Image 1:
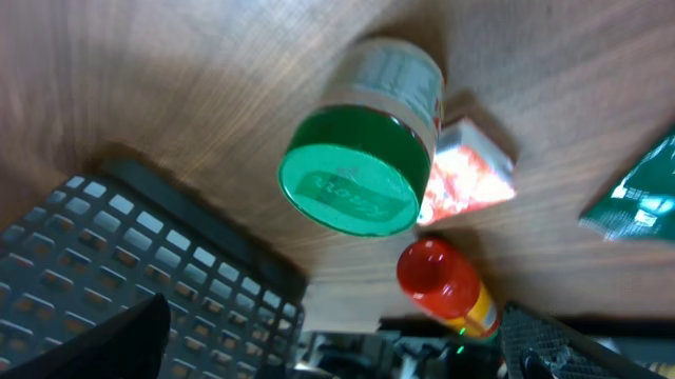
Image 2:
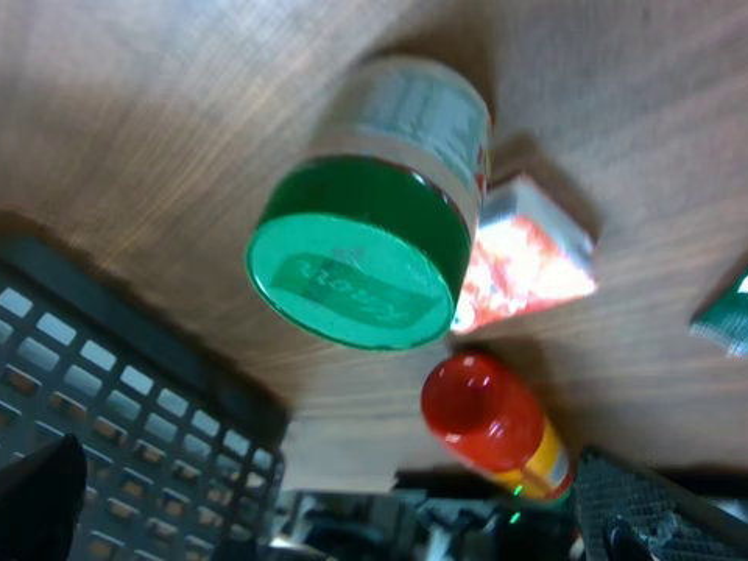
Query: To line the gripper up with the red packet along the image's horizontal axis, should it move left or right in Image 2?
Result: right
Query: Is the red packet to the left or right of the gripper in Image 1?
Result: right
